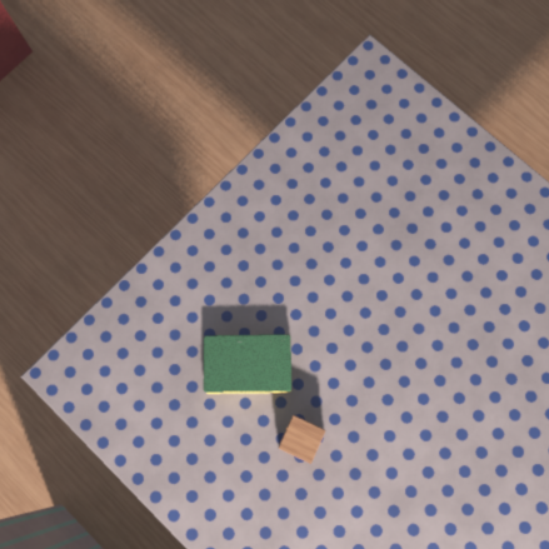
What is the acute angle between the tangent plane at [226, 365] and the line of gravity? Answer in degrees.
90
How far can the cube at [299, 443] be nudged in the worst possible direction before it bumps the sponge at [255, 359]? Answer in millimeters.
30
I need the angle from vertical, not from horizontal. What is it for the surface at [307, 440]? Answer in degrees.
90
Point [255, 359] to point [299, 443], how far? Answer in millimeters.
115
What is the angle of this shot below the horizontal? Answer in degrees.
76
